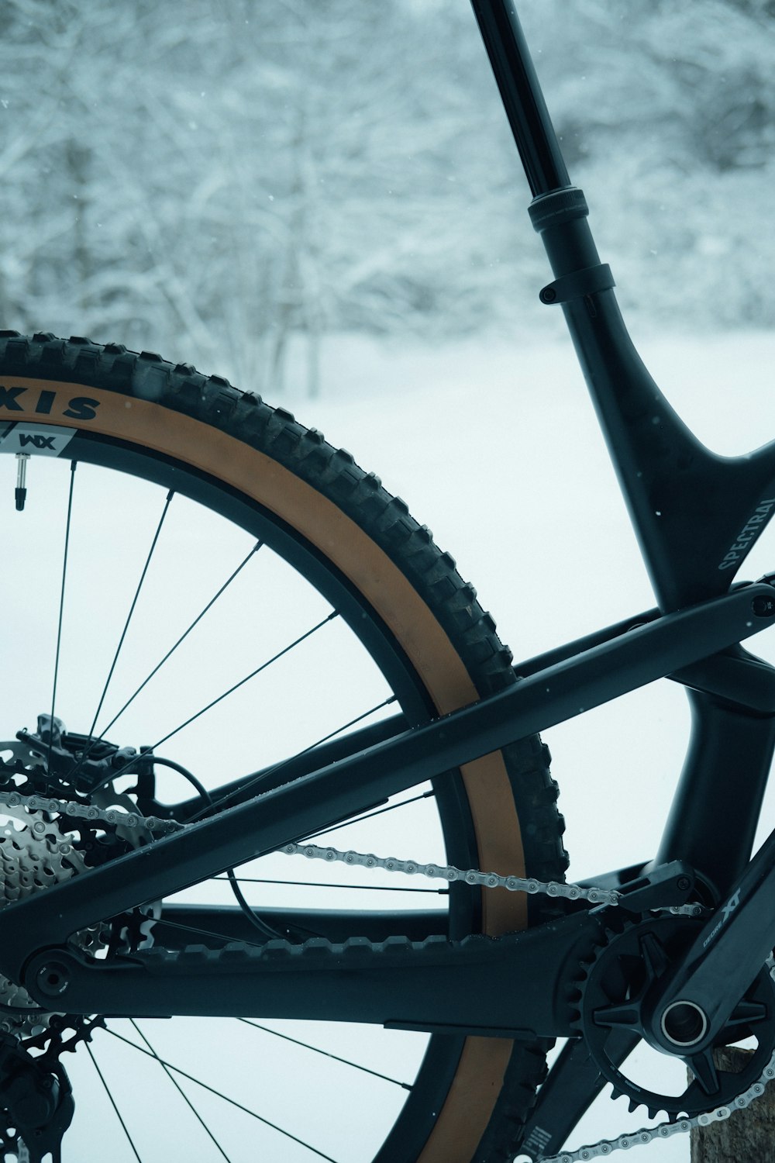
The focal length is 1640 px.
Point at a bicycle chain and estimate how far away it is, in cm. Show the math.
Pixel: (473, 878)
Edges: (278, 850), (700, 909)
Size in the image = sqrt((700 - 278)^2 + (909 - 850)^2) = 426 px
True size ≈ 27.3 cm
Depth = focal length * true size / size in the image = 1640 * 27.3 / 426 = 105.1 cm
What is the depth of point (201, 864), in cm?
102.9
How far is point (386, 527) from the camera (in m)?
1.049
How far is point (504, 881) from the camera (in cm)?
105.8
